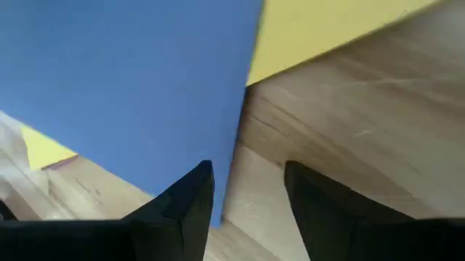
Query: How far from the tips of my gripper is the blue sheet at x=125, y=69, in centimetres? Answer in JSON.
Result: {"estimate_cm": 9.2}
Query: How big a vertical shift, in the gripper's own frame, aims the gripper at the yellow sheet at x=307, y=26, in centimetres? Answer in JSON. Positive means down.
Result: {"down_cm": -6.1}
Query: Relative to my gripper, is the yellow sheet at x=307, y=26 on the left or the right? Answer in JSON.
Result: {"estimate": "right"}
